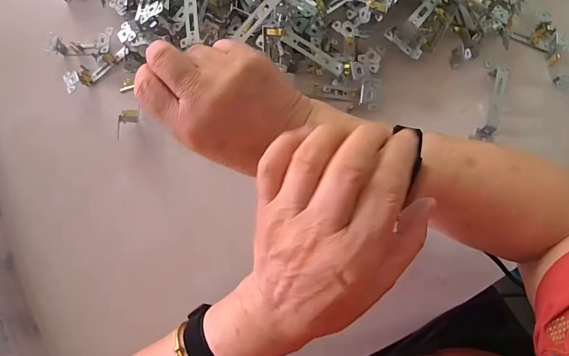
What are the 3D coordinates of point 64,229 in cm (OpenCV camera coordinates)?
(-24.9, 6.7, 40.4)

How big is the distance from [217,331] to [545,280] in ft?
0.76

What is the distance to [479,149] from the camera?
0.851 ft

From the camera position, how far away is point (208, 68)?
25.8cm

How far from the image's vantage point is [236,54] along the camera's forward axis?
0.26 m

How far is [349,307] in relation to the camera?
0.766 ft

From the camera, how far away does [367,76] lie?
14.57 inches

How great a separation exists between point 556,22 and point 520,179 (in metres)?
0.31

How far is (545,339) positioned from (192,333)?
246 mm

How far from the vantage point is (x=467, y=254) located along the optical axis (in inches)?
14.19

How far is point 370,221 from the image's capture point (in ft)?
0.69

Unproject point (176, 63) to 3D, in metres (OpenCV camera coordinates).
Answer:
(-0.073, -0.074, 0.252)

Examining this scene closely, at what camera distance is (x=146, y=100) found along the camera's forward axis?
261 mm

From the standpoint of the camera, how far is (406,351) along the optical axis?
35.5 cm

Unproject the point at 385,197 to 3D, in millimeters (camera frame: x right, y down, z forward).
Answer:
(53, 11, 207)
